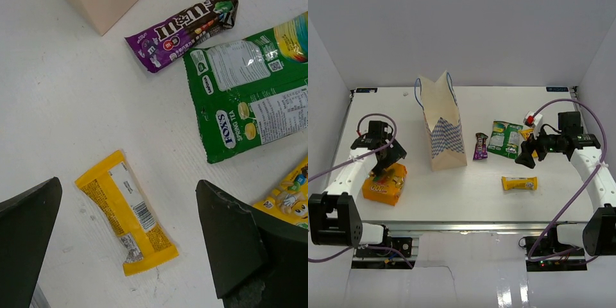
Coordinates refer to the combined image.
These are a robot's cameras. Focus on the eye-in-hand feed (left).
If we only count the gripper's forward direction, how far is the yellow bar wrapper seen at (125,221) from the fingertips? 4.0cm
